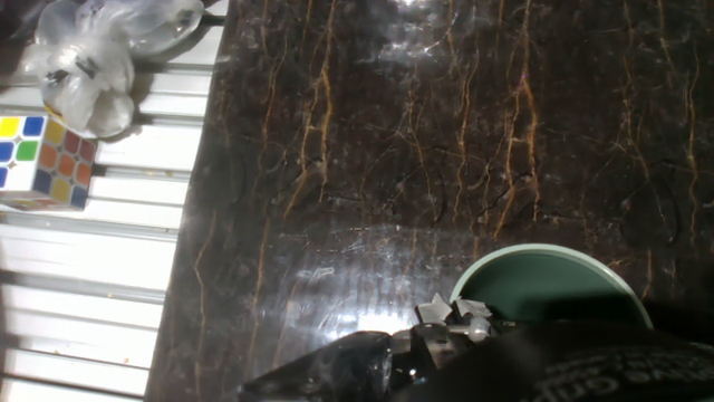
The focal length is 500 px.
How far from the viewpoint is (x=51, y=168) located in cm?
35.8

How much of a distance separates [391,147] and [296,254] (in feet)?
0.332

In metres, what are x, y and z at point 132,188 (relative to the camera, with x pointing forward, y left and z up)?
(0.389, 0.178, 0.012)

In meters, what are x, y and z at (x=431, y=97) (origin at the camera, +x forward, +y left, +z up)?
(0.369, -0.049, 0.078)

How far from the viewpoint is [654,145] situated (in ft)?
1.103

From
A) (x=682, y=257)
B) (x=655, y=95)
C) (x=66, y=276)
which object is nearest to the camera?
(x=682, y=257)

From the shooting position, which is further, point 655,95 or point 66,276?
point 66,276

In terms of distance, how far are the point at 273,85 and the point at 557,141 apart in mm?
213

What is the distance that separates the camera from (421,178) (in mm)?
354

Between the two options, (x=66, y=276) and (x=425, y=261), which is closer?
(x=425, y=261)

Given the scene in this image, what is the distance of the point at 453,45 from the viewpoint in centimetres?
37.7

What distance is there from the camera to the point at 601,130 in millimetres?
344

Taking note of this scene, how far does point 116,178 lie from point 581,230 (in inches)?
13.45

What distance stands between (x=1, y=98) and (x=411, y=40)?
0.345 meters

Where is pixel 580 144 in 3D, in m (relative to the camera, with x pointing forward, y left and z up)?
(0.344, -0.146, 0.040)

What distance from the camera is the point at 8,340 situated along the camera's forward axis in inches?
14.62

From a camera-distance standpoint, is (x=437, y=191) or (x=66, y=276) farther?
(x=66, y=276)

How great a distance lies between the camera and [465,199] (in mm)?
346

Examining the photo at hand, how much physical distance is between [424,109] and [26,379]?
1.134 feet

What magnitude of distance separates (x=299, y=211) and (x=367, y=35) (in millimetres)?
147

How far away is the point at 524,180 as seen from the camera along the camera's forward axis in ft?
1.125

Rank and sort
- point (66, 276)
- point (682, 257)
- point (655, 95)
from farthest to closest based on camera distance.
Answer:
1. point (66, 276)
2. point (655, 95)
3. point (682, 257)

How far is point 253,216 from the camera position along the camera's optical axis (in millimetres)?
365
